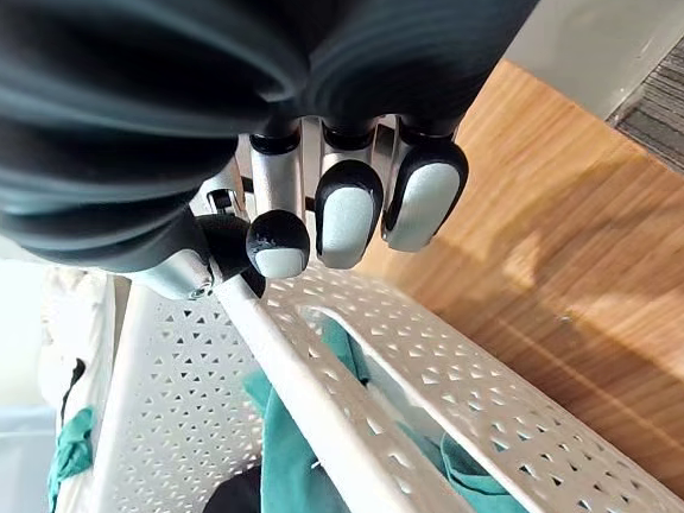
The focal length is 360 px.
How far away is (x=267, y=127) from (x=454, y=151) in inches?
1.77

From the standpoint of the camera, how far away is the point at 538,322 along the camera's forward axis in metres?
0.21

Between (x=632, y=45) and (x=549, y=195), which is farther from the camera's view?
(x=632, y=45)

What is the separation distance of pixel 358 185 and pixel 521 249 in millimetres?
172

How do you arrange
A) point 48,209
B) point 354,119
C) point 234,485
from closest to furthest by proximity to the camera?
point 48,209, point 354,119, point 234,485

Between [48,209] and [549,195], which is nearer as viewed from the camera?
[48,209]

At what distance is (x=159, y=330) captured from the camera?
0.18 m

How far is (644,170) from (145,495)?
0.38 meters

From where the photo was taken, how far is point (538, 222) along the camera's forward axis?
213 mm

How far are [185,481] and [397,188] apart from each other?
294 millimetres

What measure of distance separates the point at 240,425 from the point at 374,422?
211 mm

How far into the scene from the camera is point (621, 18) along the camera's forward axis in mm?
423

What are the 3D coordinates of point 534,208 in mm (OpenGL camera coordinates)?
(113, 28, -214)

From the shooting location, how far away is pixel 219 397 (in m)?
0.23

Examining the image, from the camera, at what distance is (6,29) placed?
27 millimetres

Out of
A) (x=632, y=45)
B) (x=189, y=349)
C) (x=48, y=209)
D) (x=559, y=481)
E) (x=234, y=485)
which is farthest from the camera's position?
(x=632, y=45)

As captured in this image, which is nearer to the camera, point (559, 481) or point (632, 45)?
point (559, 481)

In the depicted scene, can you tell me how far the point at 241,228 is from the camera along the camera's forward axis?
11.5 centimetres

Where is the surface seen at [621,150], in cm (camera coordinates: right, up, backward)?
(14.3, 5.4, -18.7)

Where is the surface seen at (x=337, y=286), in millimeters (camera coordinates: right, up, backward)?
(-3, -17, -207)

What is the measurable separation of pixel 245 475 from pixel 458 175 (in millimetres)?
319

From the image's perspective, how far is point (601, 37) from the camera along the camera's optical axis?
43.3cm

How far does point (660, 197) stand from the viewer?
177 millimetres
